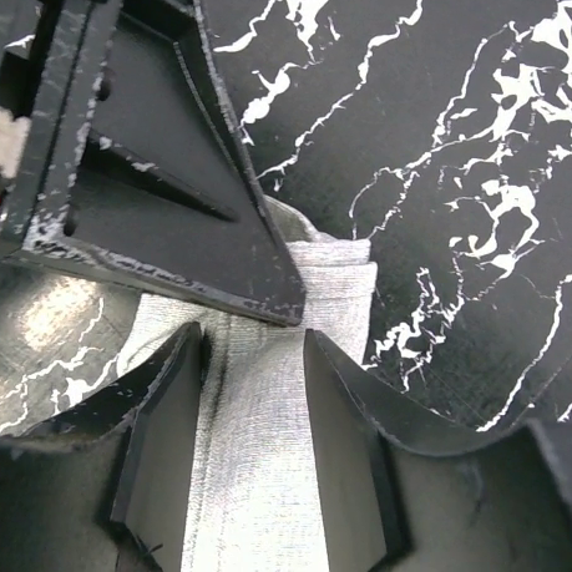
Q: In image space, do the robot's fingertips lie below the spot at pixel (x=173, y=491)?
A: no
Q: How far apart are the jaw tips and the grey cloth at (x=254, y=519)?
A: roughly 0.065 meters
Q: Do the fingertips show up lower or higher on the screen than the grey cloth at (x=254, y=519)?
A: higher
